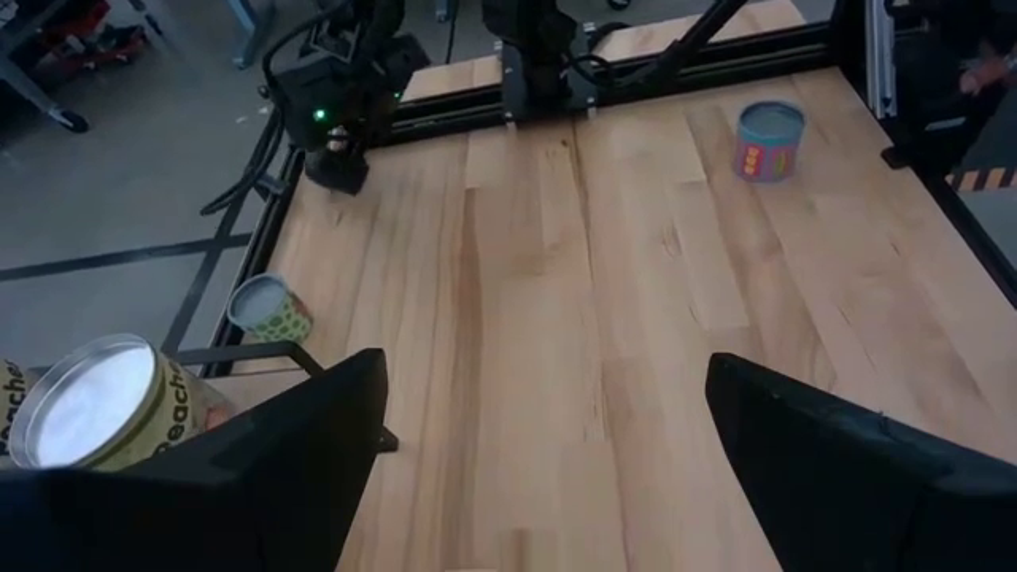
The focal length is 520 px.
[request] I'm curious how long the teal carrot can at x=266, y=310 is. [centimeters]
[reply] The longest side of the teal carrot can at x=266, y=310 is approximately 8.4 cm.
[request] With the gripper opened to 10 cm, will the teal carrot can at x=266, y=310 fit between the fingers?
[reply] Yes.
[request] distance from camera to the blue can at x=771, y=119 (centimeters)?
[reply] The blue can at x=771, y=119 appears at a camera distance of 52.9 cm.
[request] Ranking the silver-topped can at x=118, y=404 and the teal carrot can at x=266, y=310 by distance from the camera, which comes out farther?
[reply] Of the silver-topped can at x=118, y=404 and the teal carrot can at x=266, y=310, the more remote from the camera is the teal carrot can.
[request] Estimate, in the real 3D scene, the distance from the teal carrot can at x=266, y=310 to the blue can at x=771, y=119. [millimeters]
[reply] From the teal carrot can at x=266, y=310 to the blue can at x=771, y=119 it is 551 mm.
